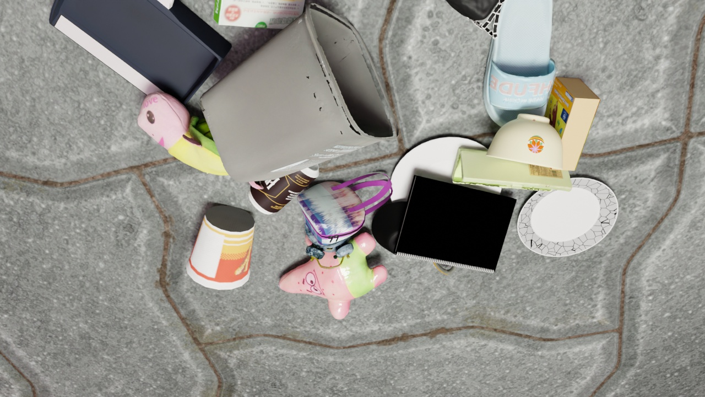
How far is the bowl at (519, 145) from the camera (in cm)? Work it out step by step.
Edge pixels: (487, 150), (562, 165)
Actual span ≈ 12.1 cm
Span in the image = sqrt((562 - 487)^2 + (165 - 150)^2) = 76 px
Focal length ≈ 510 px
Depth = focal length * actual span / span in the image = 510 * 12.1 / 76 = 81.2 cm
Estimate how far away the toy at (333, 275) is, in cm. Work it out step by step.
Edge pixels: (280, 289), (375, 241)
Actual span ≈ 21.6 cm
Span in the image = sqrt((375 - 280)^2 + (289 - 241)^2) = 106 px
Depth = focal length * actual span / span in the image = 510 * 21.6 / 106 = 103.9 cm
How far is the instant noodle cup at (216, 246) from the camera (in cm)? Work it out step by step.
Edge pixels: (220, 204), (220, 289)
Actual span ≈ 16.5 cm
Span in the image = 289 - 204 = 85 px
Depth = focal length * actual span / span in the image = 510 * 16.5 / 85 = 99.0 cm
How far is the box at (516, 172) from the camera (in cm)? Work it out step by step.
Edge pixels: (454, 165), (569, 175)
Actual span ≈ 20.5 cm
Span in the image = sqrt((569 - 454)^2 + (175 - 165)^2) = 115 px
Depth = focal length * actual span / span in the image = 510 * 20.5 / 115 = 90.9 cm
